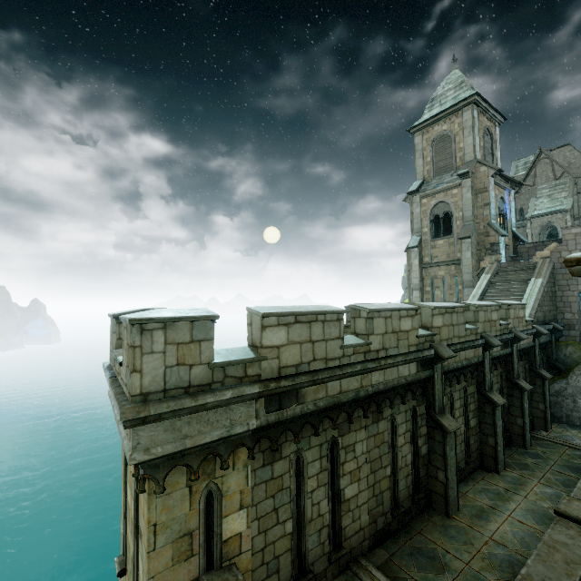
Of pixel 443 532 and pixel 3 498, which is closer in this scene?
pixel 443 532

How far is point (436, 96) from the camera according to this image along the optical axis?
85.0 feet

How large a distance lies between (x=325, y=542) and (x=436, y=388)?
495cm

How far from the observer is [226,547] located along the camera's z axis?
5086mm

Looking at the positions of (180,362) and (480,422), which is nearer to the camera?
(180,362)

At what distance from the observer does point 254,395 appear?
5176 millimetres

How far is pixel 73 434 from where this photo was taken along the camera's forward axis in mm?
61000

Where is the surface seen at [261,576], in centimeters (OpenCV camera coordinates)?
(-53, 535, 542)

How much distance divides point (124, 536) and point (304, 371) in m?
5.29

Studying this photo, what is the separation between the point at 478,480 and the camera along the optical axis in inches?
391

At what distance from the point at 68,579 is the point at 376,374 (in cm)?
5643

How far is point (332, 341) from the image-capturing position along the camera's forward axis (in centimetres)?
642

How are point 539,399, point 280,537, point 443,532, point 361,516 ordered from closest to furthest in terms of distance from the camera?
1. point 280,537
2. point 361,516
3. point 443,532
4. point 539,399

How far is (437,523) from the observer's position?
317 inches

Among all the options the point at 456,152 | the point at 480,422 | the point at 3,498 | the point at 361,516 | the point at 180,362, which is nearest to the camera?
the point at 180,362

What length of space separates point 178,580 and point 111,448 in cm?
6746

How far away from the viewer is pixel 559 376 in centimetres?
1528

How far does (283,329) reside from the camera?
18.6ft

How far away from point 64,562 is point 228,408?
57.0 metres

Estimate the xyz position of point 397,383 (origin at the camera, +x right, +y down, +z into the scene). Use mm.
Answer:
(2808, 2450, 7648)

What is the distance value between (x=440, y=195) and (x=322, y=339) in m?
22.7

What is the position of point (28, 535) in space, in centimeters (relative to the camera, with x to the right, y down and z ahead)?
(-3491, 3261, 3872)

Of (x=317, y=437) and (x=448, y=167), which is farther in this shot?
(x=448, y=167)
